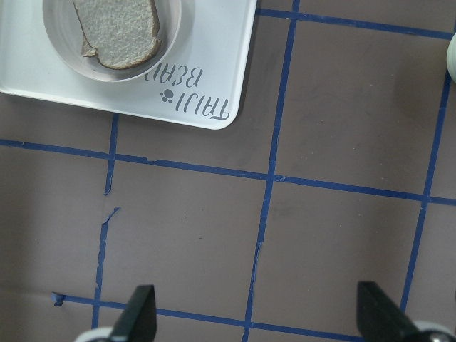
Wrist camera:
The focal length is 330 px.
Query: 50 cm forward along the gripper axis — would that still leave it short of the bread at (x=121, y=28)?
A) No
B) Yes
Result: A)
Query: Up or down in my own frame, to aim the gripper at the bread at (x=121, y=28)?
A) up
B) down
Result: A)
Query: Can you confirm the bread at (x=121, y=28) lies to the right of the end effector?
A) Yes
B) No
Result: B)
